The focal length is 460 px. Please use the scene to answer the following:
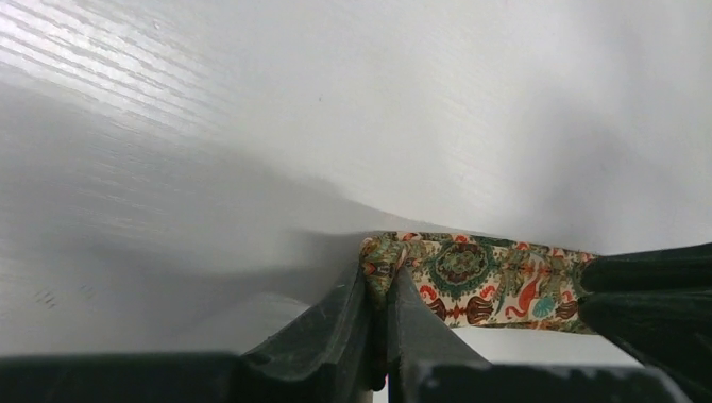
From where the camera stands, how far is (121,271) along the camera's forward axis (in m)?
0.124

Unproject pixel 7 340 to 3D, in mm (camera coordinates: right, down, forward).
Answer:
(-81, 33, 113)

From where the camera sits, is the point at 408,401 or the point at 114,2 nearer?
the point at 408,401

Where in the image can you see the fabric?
(472, 280)

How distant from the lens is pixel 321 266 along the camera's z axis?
15.8cm

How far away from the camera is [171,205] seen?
0.129 meters

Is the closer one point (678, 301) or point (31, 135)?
point (31, 135)

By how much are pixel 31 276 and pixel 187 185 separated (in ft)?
0.134

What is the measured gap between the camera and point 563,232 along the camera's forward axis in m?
0.240

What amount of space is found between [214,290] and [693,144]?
13.86 inches

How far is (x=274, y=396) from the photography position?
4.3 cm

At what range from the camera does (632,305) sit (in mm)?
150

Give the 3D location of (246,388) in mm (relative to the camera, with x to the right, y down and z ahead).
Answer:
(-9, 15, 37)

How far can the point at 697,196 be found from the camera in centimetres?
34.1

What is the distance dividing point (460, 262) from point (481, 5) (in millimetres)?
102

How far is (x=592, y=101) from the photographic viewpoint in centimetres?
23.7

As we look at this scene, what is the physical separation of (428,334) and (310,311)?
0.092 ft

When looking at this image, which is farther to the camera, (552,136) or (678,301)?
(552,136)
